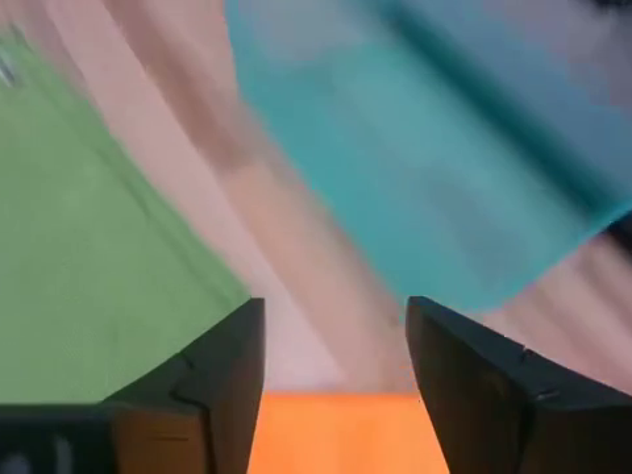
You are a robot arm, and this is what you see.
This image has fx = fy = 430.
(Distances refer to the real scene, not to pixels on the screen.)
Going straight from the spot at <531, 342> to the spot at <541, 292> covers 0.04 meters.
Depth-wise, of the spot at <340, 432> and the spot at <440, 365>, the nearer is the spot at <440, 365>.
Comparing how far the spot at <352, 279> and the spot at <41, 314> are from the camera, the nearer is the spot at <41, 314>.
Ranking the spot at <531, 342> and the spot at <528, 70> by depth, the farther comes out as the spot at <528, 70>.
